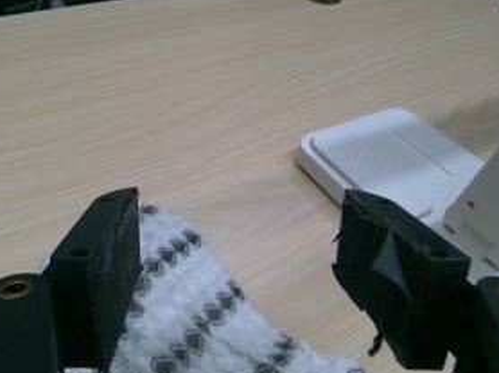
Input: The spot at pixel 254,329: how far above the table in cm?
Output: 2.1 cm
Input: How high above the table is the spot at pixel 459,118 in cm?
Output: 0.0 cm
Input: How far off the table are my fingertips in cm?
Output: 10.6 cm
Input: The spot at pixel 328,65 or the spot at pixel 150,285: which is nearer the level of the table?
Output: The spot at pixel 328,65
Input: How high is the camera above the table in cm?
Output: 19.5 cm
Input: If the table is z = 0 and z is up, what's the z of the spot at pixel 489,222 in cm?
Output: 5.4 cm
